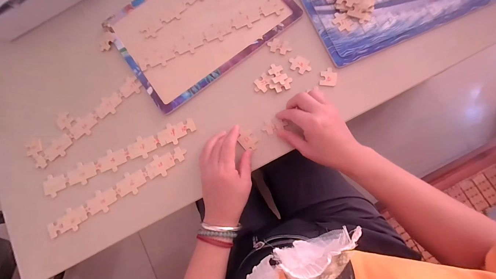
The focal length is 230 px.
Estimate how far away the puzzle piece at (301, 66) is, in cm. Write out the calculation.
Edge pixels: (290, 67), (311, 67)
Real size ≈ 3.6 cm
Apparent size = 311 - 290 = 21 px
Distance = focal length * real size / apparent size = 230 * 3.6 / 21 = 39.4 cm
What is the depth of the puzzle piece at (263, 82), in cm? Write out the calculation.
Edge pixels: (264, 72), (264, 92)
Real size ≈ 3.3 cm
Apparent size = 92 - 72 = 20 px
Distance = focal length * real size / apparent size = 230 * 3.3 / 20 = 38.0 cm
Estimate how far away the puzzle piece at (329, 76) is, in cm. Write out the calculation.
Edge pixels: (328, 67), (328, 86)
Real size ≈ 3.1 cm
Apparent size = 86 - 67 = 19 px
Distance = focal length * real size / apparent size = 230 * 3.1 / 19 = 37.5 cm
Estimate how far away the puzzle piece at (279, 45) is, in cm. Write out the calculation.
Edge pixels: (266, 43), (291, 49)
Real size ≈ 4.3 cm
Apparent size = sqrt((291 - 266)^2 + (49 - 43)^2) = 26 px
Distance = focal length * real size / apparent size = 230 * 4.3 / 26 = 38.0 cm
